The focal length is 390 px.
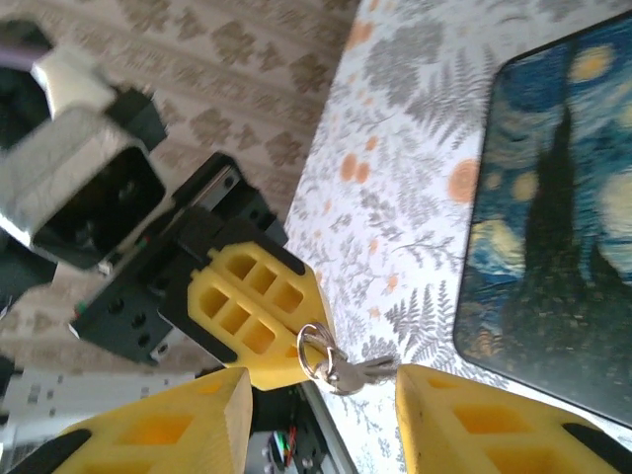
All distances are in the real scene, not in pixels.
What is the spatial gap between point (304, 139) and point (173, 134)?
0.235 metres

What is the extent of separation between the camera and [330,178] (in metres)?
0.584

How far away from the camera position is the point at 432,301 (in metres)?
0.361

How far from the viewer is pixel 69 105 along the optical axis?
4.53 inches

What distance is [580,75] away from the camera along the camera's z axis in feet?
0.608

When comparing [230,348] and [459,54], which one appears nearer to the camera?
[230,348]

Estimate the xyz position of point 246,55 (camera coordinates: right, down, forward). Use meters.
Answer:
(-0.120, -0.300, 0.637)

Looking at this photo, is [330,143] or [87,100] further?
[330,143]

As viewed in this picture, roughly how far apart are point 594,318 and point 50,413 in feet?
1.504

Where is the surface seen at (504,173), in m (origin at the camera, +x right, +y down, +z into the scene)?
(0.104, -0.036, 0.215)

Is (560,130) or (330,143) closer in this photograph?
(560,130)

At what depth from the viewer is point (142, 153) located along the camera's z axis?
0.395 feet

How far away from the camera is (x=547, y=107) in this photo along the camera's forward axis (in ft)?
0.649

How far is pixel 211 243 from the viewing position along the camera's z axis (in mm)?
160

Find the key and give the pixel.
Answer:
[363, 372]

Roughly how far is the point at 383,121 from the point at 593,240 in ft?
1.141

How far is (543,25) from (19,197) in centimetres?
36.5

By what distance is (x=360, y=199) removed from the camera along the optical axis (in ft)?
1.633
